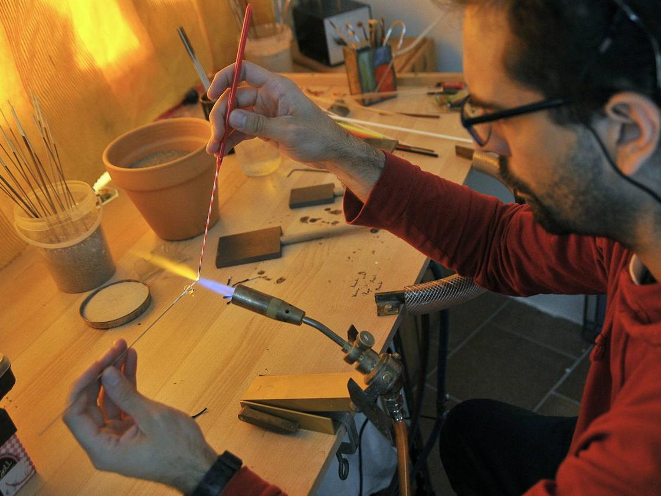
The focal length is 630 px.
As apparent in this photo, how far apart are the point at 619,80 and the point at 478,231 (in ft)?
1.66

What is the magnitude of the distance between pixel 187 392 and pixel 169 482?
22 centimetres

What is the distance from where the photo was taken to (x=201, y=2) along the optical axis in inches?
76.4

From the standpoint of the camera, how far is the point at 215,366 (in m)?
1.06

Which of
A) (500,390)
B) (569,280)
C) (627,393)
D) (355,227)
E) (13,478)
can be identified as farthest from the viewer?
(500,390)

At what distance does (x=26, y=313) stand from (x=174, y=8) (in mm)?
1012

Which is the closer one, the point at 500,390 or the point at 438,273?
the point at 438,273

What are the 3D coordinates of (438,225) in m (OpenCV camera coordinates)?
(0.20, -0.04, 1.18)

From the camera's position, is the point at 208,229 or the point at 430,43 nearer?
the point at 208,229

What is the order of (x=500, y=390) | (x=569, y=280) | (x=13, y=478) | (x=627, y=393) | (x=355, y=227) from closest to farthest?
1. (x=627, y=393)
2. (x=13, y=478)
3. (x=569, y=280)
4. (x=355, y=227)
5. (x=500, y=390)

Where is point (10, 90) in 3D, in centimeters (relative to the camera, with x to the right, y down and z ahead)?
(-69, -34, 136)

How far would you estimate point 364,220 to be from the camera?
120 cm

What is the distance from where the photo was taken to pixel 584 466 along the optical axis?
28.4 inches

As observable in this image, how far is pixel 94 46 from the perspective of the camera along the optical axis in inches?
61.6

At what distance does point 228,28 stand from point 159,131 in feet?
2.59

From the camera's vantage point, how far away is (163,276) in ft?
4.28

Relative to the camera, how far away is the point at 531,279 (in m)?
1.14

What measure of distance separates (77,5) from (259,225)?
0.68 metres

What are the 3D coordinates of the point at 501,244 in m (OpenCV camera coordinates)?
(0.31, -0.01, 1.16)

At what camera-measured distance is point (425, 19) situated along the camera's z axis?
216 cm

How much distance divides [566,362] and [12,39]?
1895 mm

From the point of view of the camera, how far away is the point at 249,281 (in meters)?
1.25

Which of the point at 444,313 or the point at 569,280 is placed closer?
the point at 569,280
